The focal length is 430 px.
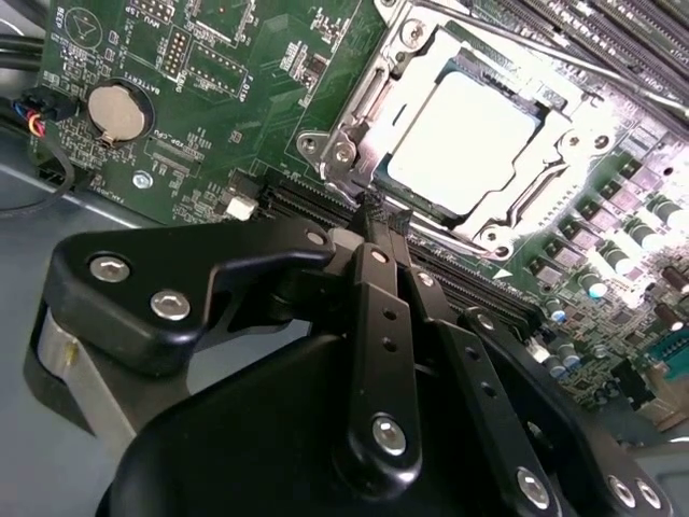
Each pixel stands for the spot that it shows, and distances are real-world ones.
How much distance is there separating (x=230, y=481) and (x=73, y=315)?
38mm

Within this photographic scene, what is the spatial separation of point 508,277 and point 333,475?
15.3 cm

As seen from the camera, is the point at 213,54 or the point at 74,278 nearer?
the point at 74,278

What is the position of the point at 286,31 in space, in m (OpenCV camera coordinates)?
(-0.019, -0.075, 0.142)

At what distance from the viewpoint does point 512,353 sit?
4.21 inches

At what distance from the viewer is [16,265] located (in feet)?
0.47

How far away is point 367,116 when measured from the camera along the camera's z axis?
5.91 inches

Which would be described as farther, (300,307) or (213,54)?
(213,54)

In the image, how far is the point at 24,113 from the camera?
141 millimetres

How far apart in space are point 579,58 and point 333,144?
0.09 meters

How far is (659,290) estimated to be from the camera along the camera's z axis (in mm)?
193

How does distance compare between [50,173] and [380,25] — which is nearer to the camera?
[380,25]

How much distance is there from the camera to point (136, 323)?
67mm

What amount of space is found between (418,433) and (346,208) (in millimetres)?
120

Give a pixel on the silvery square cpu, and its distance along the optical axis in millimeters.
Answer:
(463, 139), 151 millimeters

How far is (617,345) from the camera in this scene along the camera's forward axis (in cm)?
21.3

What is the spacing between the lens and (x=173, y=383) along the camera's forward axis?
0.235ft

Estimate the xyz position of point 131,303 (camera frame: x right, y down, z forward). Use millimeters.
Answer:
(-34, 8, 69)
